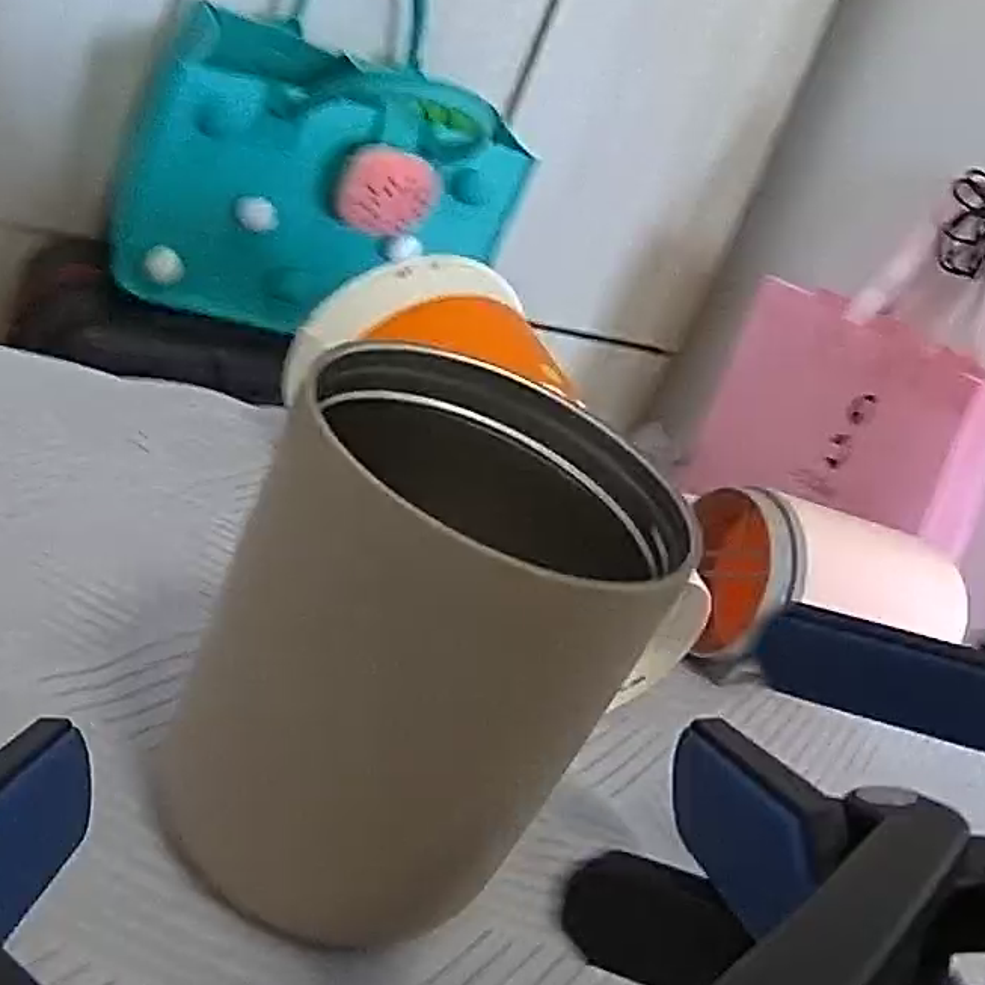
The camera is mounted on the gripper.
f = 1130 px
Which sits closer to the camera, the taupe cup seen at (460, 567) or the teal felt bag seen at (284, 166), in this frame? Reply in plain English.

The nearer to the camera, of the taupe cup seen at (460, 567) and the teal felt bag seen at (284, 166), is the taupe cup.

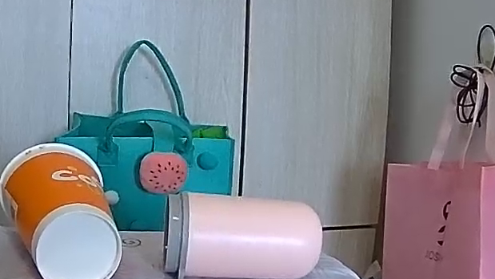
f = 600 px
Which sits closer to the camera, the pink tumbler seen at (217, 237) or the teal felt bag seen at (146, 154), in this frame? Reply in plain English.

The nearer to the camera, of the pink tumbler seen at (217, 237) and the teal felt bag seen at (146, 154), is the pink tumbler.

